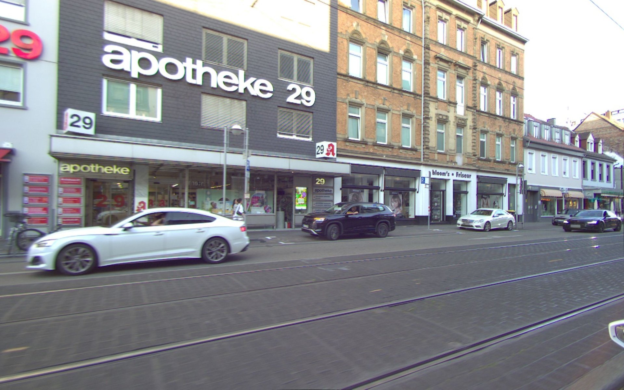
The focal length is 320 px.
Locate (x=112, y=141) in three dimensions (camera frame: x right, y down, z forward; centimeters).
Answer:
(-760, -202, 1203)

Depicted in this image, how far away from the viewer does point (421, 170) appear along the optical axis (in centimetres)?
2286

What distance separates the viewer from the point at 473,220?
65.2ft

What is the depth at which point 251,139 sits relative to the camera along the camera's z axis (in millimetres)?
16467

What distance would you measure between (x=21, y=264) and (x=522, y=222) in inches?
1209

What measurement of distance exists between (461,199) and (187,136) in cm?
2146

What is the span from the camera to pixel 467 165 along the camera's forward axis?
25.2 meters

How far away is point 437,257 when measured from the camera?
830 centimetres

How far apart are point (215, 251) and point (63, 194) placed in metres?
8.82

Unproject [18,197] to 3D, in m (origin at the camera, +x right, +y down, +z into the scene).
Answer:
(-11.03, 0.00, 11.93)

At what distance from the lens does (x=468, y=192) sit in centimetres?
2570

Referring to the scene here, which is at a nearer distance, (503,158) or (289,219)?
(289,219)

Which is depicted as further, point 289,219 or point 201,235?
point 289,219

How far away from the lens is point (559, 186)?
1313 inches

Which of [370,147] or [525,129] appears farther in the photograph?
[525,129]

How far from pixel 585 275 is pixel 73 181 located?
16.5 meters

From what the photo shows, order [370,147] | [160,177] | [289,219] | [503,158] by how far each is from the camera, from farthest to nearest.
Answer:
[503,158], [370,147], [289,219], [160,177]

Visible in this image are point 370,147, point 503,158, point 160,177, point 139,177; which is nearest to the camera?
point 139,177

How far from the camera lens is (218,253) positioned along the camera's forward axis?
8.07 metres

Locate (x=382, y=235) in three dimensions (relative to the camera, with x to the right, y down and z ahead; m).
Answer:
(3.24, 1.74, 15.24)

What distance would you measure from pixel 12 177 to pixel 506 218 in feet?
85.5

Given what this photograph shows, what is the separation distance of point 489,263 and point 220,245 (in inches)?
259

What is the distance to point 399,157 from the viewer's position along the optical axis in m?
21.7
